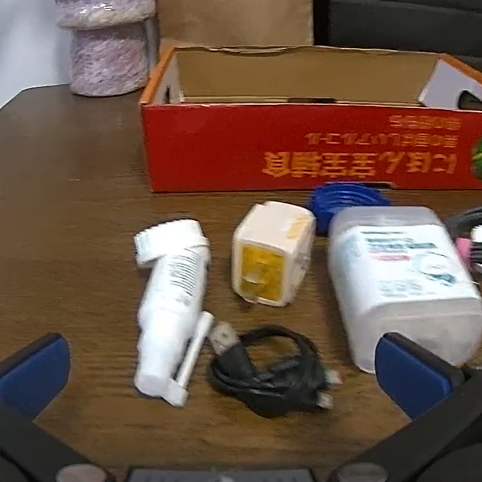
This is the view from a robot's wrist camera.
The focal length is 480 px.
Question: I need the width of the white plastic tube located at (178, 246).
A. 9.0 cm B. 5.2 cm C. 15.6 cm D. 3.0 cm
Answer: D.

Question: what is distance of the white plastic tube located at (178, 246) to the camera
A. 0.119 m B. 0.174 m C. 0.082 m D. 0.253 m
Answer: D.

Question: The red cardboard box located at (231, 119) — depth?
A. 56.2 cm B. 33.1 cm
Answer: B.

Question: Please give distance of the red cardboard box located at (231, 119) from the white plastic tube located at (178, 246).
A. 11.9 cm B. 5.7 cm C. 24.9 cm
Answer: A.

